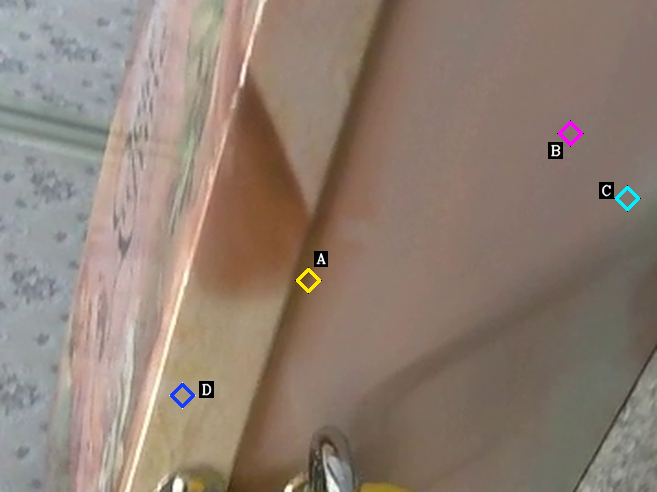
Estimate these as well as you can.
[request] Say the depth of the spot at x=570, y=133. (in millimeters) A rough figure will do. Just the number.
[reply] 99
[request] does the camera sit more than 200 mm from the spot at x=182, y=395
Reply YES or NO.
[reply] NO.
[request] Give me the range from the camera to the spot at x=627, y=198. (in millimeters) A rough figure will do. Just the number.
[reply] 107
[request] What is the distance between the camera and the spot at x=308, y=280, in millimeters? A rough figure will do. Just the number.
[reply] 94
